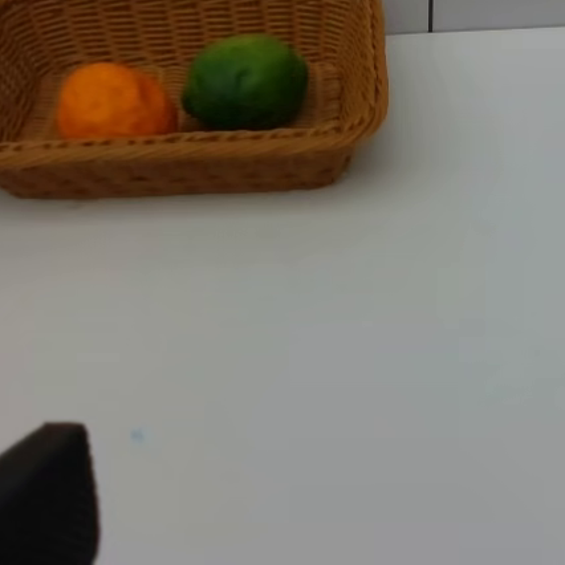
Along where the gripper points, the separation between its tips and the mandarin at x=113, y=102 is 16.0 inches.
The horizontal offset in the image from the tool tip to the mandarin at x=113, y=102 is 6.1 inches left.
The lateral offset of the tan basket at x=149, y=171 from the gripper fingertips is 5.4 inches left.
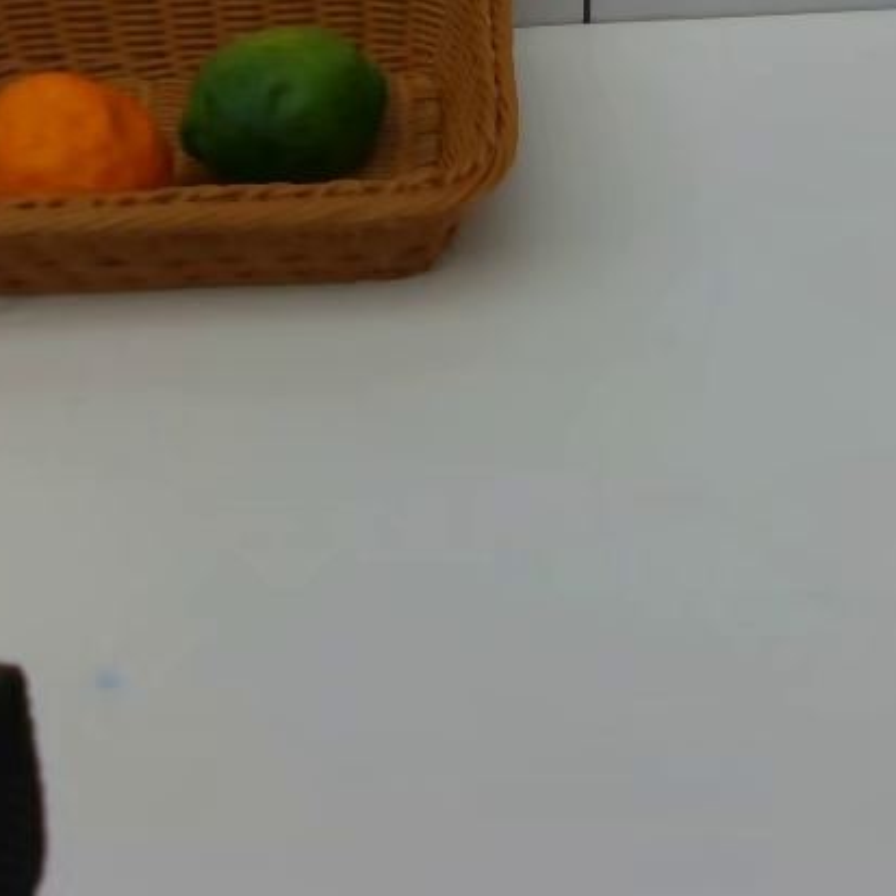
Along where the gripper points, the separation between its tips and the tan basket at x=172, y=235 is 15.6 inches.
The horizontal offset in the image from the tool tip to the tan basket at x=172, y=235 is 4.6 inches left.
